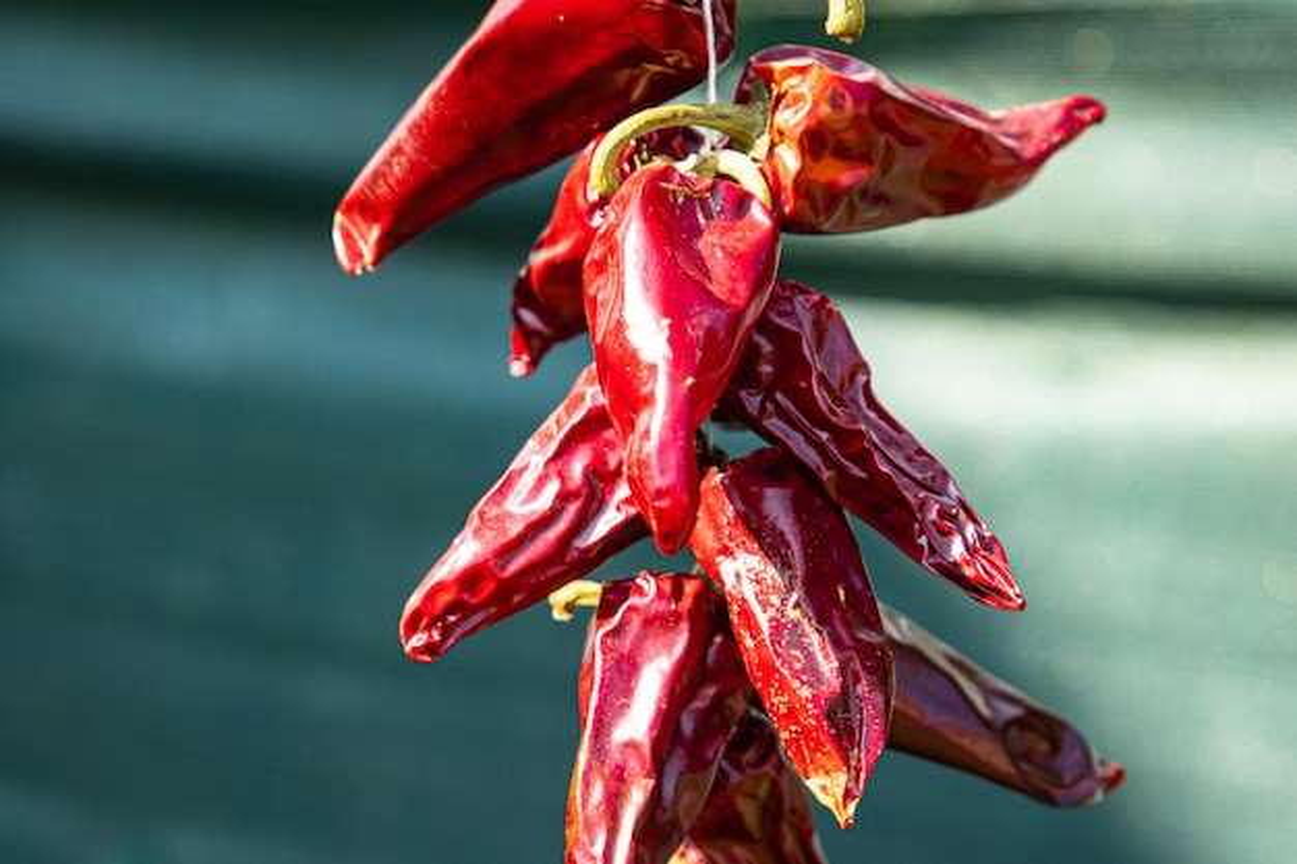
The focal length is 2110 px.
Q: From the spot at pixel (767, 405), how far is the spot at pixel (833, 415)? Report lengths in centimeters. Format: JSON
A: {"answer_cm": 1.8}
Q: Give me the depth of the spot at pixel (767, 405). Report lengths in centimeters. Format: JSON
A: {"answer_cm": 50.2}
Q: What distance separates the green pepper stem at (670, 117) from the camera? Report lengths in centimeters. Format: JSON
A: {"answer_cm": 47.7}
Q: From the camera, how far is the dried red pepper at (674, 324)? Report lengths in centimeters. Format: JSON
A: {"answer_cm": 44.4}
